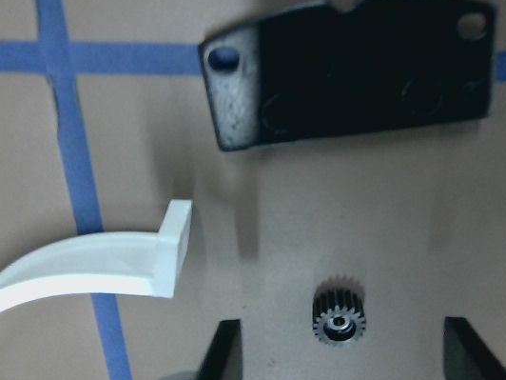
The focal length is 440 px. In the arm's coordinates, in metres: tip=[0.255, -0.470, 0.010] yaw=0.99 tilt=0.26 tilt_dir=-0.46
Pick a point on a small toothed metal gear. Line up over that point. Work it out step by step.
Small toothed metal gear: at (340, 310)
Where the gripper would land: (337, 310)
Gap right in the picture ≈ 0.001 m
Gap up in the picture ≈ 0.001 m
Picture right, in the arm's axes = (cos(yaw), sin(yaw)) = (cos(0.99), sin(0.99)) = (0.549, 0.836)
Picture up, in the arm's axes = (-sin(yaw), cos(yaw)) = (-0.836, 0.549)
Move = gap right × picture right + gap up × picture up = 0.001 × (0.549, 0.836) + 0.001 × (-0.836, 0.549) = (0.000, 0.001) m
Target = tip + move = (0.255, -0.470) + (0.000, 0.001) = (0.255, -0.469) m
Distance to move = √(0.000² + 0.001²) = 0.001 m
Already lined up (within 0.02 m)? 0.001 < 0.02, so yes
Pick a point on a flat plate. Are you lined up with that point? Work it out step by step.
Flat plate: at (347, 67)
Where the gripper would land: (337, 310)
Gap right in the picture ≈ 0.003 m
Gap up in the picture ≈ 0.095 m
Picture right, in the arm's axes = (cos(yaw), sin(yaw)) = (cos(0.99), sin(0.99)) = (0.549, 0.836)
Picture up, in the arm's axes = (-sin(yaw), cos(yaw)) = (-0.836, 0.549)
Move = gap right × picture right + gap up × picture up = 0.003 × (0.549, 0.836) + 0.095 × (-0.836, 0.549) = (-0.078, 0.055) m
Target = tip + move = (0.255, -0.470) + (-0.078, 0.055) = (0.177, -0.415) m
Distance to move = √((-0.078)² + 0.055²) = 0.095 m
Lined up (within 0.02 m)? 0.095 ≥ 0.02, so no
